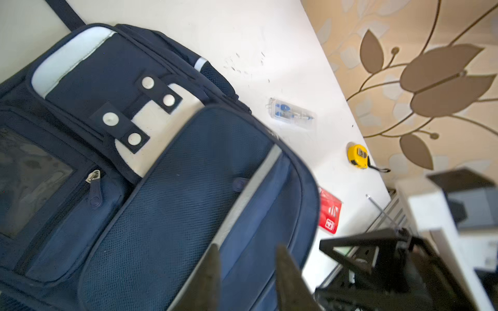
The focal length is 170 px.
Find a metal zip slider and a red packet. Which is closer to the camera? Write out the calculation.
Metal zip slider: at (94, 176), depth ≈ 18.6 cm
Red packet: at (331, 203), depth ≈ 42.2 cm
Comparison: 18.6 < 42.2
Answer: metal zip slider
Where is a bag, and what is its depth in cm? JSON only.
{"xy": [153, 122], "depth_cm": 22.0}
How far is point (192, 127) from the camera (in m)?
0.222
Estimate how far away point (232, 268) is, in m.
0.207
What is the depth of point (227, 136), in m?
0.232
